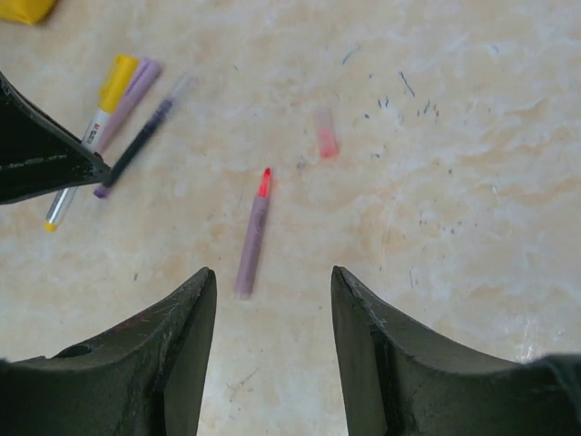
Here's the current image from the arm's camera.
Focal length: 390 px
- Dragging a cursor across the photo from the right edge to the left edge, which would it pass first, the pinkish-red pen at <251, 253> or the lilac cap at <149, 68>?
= the pinkish-red pen
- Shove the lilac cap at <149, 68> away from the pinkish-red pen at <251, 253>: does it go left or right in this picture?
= left
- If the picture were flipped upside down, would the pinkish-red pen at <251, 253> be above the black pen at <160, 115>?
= yes
